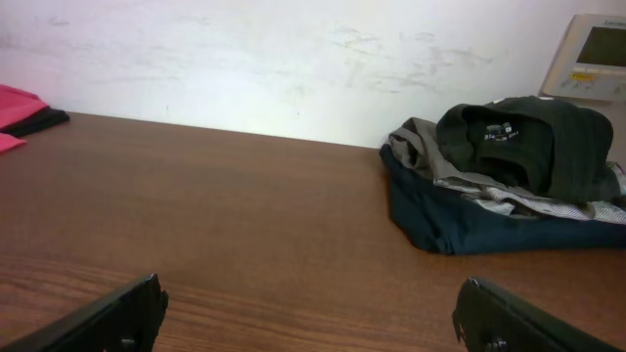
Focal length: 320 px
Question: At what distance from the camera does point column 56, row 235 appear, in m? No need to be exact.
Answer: about 0.34 m

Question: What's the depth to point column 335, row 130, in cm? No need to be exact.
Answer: about 61 cm

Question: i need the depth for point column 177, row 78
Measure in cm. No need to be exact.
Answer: about 60 cm

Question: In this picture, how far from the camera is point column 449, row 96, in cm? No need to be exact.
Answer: about 56 cm

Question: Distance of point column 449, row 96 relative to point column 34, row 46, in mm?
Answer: about 779 mm

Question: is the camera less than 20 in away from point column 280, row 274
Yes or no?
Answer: yes

